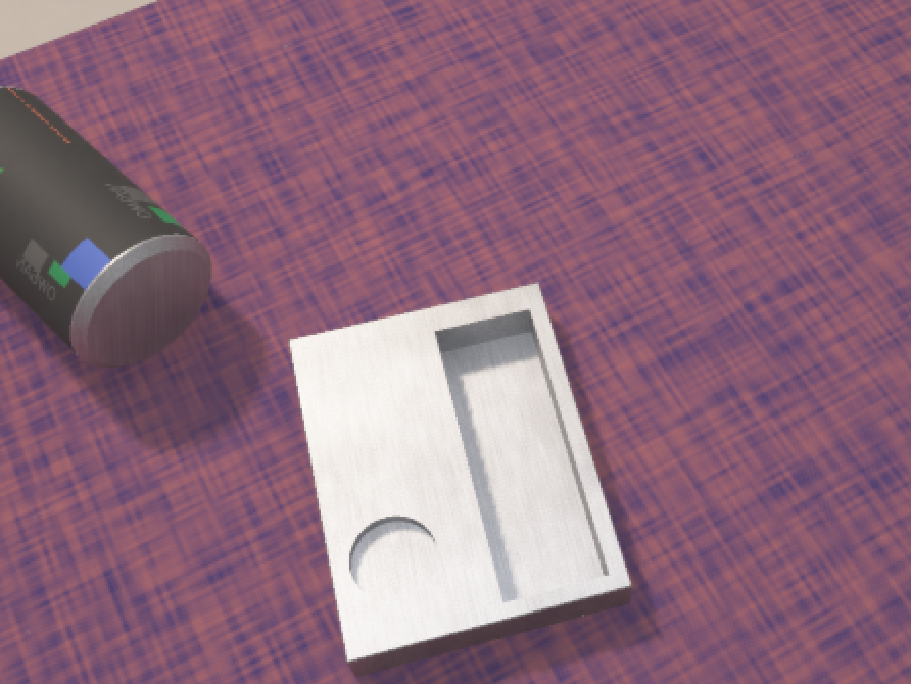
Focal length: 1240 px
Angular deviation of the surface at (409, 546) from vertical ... 90 degrees
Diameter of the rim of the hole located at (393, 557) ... 3.3cm
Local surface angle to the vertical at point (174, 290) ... 0 degrees
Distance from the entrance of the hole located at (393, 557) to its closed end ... 0.6cm
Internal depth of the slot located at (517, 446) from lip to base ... 1.9cm
